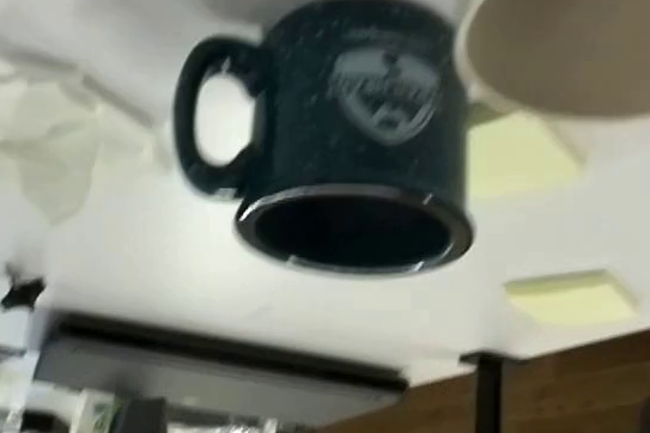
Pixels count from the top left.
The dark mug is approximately 5 inches in width.
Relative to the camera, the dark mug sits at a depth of 13 inches.
